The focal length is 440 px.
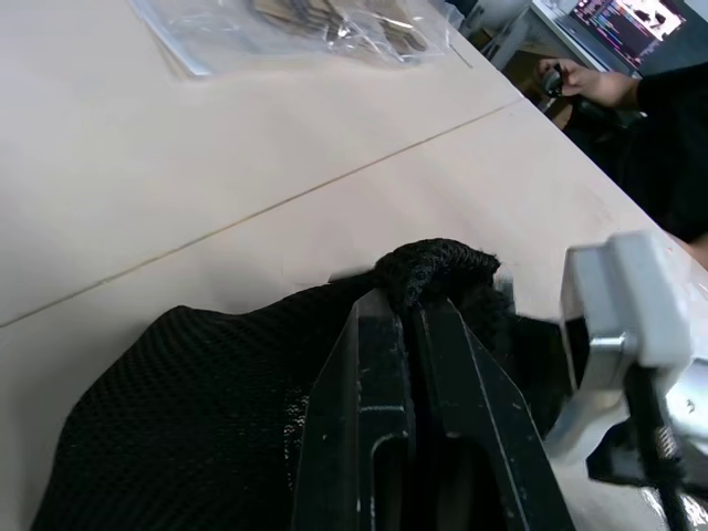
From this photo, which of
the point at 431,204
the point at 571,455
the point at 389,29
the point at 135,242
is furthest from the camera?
the point at 389,29

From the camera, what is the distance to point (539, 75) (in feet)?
3.086

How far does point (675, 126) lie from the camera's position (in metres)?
0.878

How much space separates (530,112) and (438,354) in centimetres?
64.3

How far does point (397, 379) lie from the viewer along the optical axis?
64 millimetres

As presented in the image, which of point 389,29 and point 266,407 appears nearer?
point 266,407

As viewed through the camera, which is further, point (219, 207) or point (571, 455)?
point (219, 207)

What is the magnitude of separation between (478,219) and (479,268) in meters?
0.289

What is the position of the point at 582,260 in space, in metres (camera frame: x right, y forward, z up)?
(0.071, 0.135, 0.002)

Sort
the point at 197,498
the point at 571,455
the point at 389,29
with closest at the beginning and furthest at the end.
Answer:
the point at 197,498
the point at 571,455
the point at 389,29

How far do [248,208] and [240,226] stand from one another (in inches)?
0.62

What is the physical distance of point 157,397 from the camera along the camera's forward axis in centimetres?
11.5

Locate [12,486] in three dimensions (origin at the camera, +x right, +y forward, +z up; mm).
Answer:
(-112, 141, -72)

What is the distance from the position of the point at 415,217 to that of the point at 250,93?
0.508 ft

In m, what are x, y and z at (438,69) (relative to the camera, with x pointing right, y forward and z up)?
(0.102, 0.530, 0.242)

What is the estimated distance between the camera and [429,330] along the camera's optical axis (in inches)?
2.86

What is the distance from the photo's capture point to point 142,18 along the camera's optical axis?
1.008 feet

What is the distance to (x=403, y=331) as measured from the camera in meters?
0.075

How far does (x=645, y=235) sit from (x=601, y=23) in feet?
5.110

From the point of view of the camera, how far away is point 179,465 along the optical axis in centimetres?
10.3

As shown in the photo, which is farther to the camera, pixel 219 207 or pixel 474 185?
pixel 474 185

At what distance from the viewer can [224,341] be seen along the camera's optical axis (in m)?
0.129
